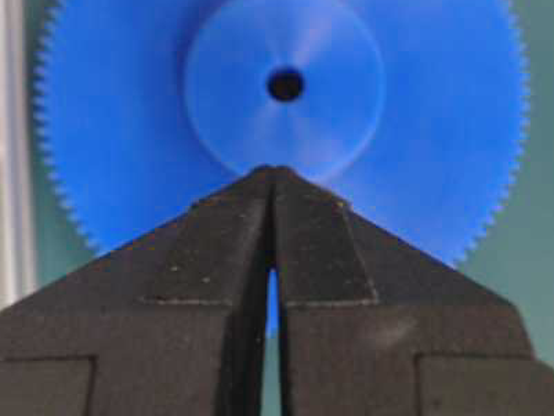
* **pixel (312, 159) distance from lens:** 28cm
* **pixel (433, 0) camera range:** 28cm
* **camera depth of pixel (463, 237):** 28cm
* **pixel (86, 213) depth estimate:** 28cm
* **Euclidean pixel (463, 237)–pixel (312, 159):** 5cm
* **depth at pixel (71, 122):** 28cm
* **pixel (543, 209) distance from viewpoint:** 29cm
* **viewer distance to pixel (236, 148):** 28cm
